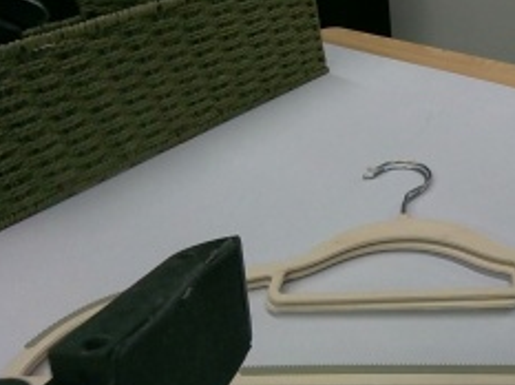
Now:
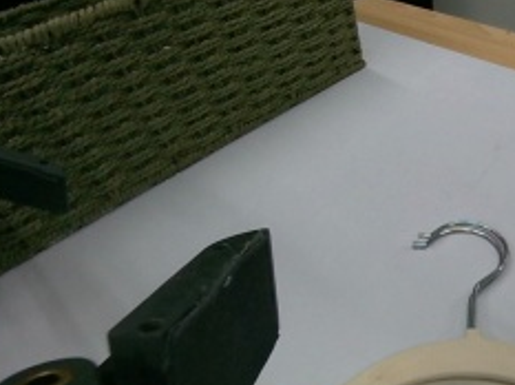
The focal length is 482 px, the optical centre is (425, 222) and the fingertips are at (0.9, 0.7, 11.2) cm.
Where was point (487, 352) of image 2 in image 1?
[412, 225]
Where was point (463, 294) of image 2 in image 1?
[399, 201]
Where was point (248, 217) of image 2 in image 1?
[238, 167]
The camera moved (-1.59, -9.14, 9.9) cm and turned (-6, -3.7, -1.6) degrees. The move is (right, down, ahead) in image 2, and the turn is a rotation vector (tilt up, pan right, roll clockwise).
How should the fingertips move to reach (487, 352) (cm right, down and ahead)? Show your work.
In image 1: (412, 225)
Lens distortion: small
Without the rotation = (412, 225) rotated by (6, 3.7, 1.6) degrees = (444, 174)
Disparity in y = 174 - 352 = -178 px
Pixels from centre = 174 - 222 = -48 px
Depth = (focal length * move down - pixels from centre * move ahead) / disparity = (482 * (-9.14) - (-48) * 9.9) / (-178) = (-4405.48 - (-475.2)) / (-178) = -3930.28 / (-178) = 22.1 cm
Right of the camera = (x - centre x) * depth / focal length = (487 - 425) * 22.1 / 482 = 2.8 cm
Down from the camera = (y - centre y) * depth / focal length = (352 - 222) * 22.1 / 482 = 6.0 cm
Offset = (right, down, depth) - fingertips = (2.8, 6.0, 22.1) - (0.9, 0.7, 11.2) = (1.9, 5.3, 10.9) cm
Would closing now pinch that exact spot? no
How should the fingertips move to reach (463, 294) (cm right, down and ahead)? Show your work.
In image 1: (399, 201)
Lens distortion: small
Without the rotation = (399, 201) rotated by (6, 3.7, 1.6) degrees = (431, 150)
Disparity in y = 150 - 294 = -144 px
Pixels from centre = 150 - 222 = -72 px
Depth = (focal length * move down - pixels from centre * move ahead) / disparity = (482 * (-9.14) - (-72) * 9.9) / (-144) = (-4405.48 - (-712.8)) / (-144) = -3692.68 / (-144) = 25.6 cm
Right of the camera = (x - centre x) * depth / focal length = (463 - 425) * 25.6 / 482 = 2.0 cm
Down from the camera = (y - centre y) * depth / focal length = (294 - 222) * 25.6 / 482 = 3.8 cm
Offset = (right, down, depth) - fingertips = (2.0, 3.8, 25.6) - (0.9, 0.7, 11.2) = (1.1, 3.1, 14.4) cm
Would closing now pinch that exact spot? no
